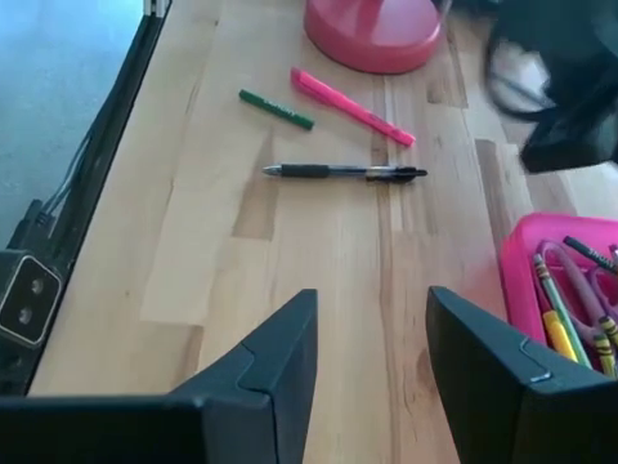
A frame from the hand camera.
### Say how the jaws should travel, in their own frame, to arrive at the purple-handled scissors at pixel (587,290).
right 18.8 centimetres, then down 9.6 centimetres, then forward 18.9 centimetres

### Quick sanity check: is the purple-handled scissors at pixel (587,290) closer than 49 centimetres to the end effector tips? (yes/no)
yes

